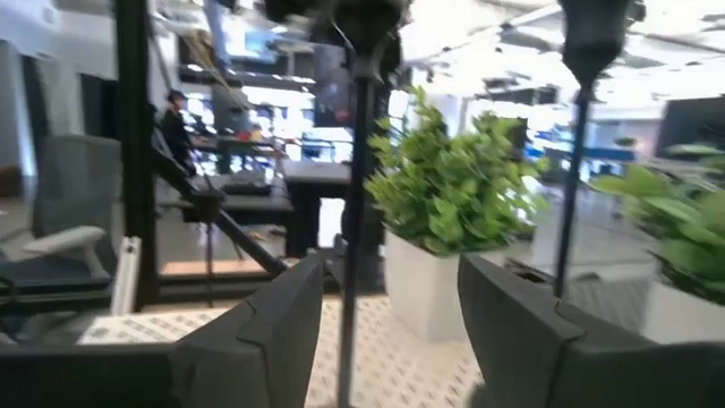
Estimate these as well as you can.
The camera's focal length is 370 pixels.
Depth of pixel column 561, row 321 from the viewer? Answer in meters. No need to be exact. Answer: about 0.07 meters
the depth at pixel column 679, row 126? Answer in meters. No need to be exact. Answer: about 2.51 meters
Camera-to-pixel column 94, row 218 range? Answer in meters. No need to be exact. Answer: about 1.57 meters
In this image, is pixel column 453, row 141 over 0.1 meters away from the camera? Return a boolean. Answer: true
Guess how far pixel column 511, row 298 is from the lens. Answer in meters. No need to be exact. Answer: about 0.08 meters
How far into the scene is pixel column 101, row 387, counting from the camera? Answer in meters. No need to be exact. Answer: about 0.04 meters
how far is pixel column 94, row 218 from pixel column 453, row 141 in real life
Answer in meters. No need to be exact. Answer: about 1.79 meters
